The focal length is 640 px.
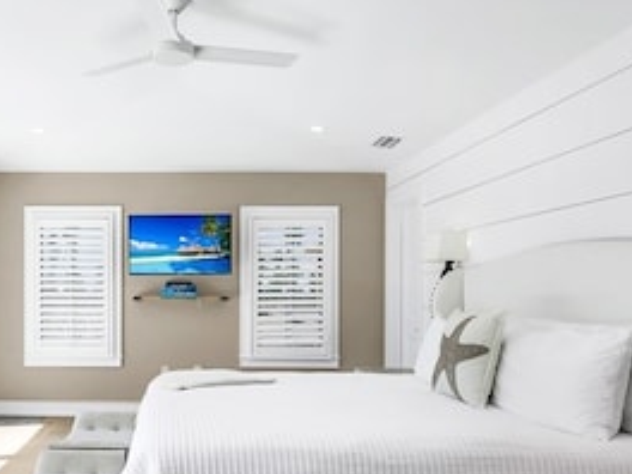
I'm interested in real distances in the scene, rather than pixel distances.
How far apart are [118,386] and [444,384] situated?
3644 mm

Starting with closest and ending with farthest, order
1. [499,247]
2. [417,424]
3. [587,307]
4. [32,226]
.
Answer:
[417,424] → [587,307] → [499,247] → [32,226]

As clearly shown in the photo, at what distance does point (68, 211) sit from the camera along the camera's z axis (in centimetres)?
576

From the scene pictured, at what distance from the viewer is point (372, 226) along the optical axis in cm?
635

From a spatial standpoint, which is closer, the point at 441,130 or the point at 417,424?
the point at 417,424

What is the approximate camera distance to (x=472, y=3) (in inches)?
114

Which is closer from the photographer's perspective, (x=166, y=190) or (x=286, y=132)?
(x=286, y=132)

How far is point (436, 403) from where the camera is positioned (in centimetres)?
300

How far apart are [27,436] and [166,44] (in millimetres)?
3635

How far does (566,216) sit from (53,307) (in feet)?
14.2

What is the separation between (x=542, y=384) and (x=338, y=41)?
174 centimetres

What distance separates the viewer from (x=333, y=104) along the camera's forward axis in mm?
4188

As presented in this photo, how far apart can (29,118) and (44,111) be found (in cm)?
21

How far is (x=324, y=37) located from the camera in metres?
3.12

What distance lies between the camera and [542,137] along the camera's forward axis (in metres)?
3.84

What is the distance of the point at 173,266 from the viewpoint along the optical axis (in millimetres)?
5892

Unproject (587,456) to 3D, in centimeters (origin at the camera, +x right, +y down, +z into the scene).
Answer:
(87, 75, 235)

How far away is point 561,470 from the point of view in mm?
2300

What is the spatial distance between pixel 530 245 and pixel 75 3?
8.83 ft

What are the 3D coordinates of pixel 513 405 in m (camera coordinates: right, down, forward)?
(0.77, 0.70, 2.81)

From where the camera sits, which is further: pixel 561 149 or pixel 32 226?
pixel 32 226

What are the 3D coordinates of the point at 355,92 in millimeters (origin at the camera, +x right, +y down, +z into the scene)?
(179, -831, 3978)

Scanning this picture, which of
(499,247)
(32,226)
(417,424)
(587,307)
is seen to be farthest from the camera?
(32,226)
